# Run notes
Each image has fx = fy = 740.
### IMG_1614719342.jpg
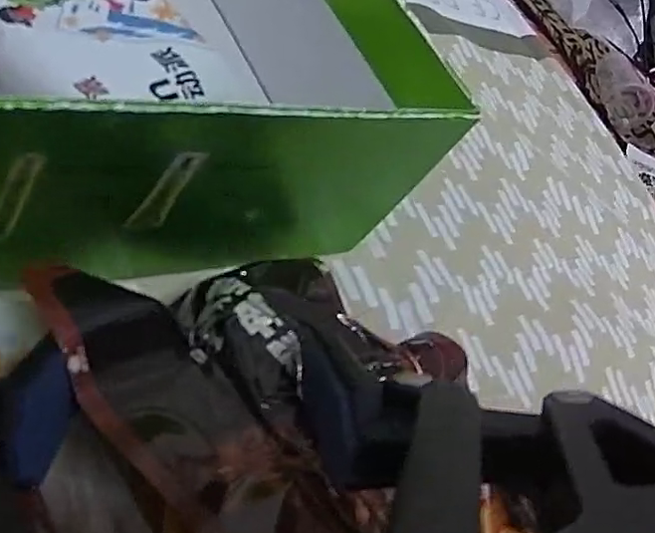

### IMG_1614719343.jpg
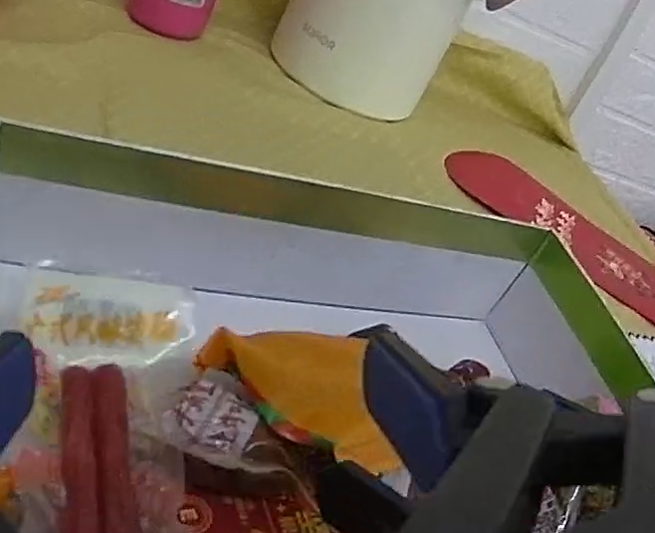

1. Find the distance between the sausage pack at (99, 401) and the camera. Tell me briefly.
The depth of the sausage pack at (99, 401) is 21.8 cm.
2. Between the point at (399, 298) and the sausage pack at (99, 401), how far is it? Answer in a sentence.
The Euclidean distance from the sausage pack at (99, 401) to the point at (399, 298) measures 18.6 cm.
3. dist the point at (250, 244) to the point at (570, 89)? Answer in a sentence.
The distance separating the point at (250, 244) and the point at (570, 89) is roughly 58.0 cm.
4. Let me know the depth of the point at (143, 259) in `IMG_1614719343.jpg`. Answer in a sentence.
The distance between the lens and the point at (143, 259) in `IMG_1614719343.jpg` is 29.9 cm.
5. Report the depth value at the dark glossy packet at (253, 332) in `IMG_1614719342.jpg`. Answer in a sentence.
The estimated depth of the dark glossy packet at (253, 332) in `IMG_1614719342.jpg` from the camera is 15.2 cm.
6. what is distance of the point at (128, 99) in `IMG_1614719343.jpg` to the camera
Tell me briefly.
The point at (128, 99) in `IMG_1614719343.jpg` sits 42.7 cm from the camera.
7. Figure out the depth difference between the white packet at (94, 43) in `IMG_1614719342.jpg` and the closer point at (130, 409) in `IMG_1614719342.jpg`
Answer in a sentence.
The difference in camera distance, the white packet at (94, 43) in `IMG_1614719342.jpg` minus the point at (130, 409) in `IMG_1614719342.jpg`, is 5.7 cm.
